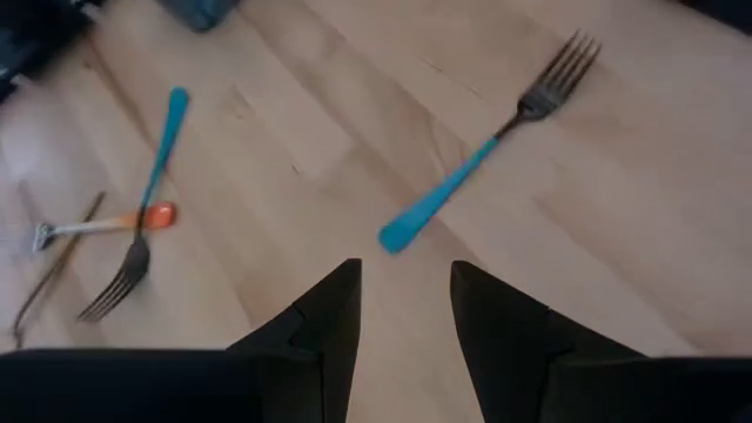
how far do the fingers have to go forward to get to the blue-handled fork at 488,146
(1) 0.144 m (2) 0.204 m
(1)

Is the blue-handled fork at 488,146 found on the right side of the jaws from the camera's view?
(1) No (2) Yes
(2)

